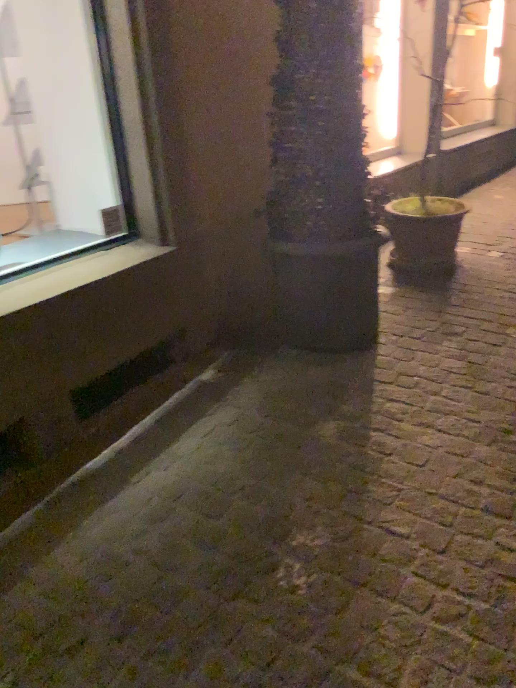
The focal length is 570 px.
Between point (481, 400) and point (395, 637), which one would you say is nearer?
point (395, 637)

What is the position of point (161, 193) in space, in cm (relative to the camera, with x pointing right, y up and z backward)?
(-40, 60, -239)

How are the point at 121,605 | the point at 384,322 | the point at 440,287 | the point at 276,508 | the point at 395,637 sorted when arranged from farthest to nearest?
the point at 440,287
the point at 384,322
the point at 276,508
the point at 121,605
the point at 395,637

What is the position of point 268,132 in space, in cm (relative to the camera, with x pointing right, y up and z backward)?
(6, 100, -277)

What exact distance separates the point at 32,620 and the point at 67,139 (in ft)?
6.54

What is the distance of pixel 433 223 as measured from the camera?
3449 mm

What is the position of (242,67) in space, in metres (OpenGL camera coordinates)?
(-0.07, 1.24, -2.62)

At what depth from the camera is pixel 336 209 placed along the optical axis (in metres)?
2.45

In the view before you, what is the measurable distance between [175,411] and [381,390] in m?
0.85

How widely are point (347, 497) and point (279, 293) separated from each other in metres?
1.13

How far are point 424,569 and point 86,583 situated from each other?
936mm

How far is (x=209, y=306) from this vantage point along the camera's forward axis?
279cm

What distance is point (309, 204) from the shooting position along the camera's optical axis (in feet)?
8.11

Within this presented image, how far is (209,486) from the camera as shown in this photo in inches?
75.2

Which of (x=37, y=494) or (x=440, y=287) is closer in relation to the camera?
(x=37, y=494)

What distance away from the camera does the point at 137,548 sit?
5.53 feet

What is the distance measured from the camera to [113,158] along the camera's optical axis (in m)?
2.35

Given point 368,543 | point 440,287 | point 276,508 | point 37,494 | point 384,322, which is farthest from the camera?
point 440,287

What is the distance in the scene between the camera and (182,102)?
7.76 ft

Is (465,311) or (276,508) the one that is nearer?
(276,508)

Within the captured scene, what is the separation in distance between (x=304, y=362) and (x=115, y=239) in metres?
0.99

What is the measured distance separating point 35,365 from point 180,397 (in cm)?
64

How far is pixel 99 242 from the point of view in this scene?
2457 millimetres
